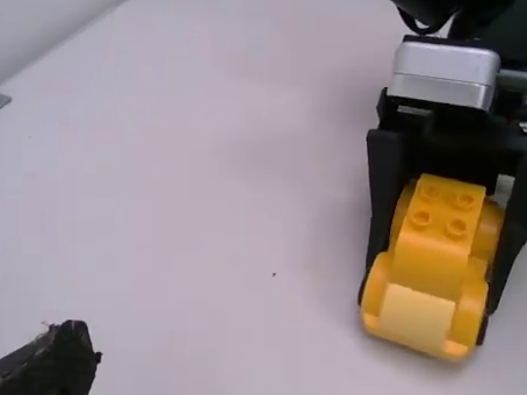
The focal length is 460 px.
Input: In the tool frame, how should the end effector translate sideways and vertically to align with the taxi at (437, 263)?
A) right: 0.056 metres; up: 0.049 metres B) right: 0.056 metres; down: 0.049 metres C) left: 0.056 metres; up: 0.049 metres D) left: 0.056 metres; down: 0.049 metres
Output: B
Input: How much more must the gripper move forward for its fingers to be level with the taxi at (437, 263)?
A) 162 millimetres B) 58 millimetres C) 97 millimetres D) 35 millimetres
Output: C
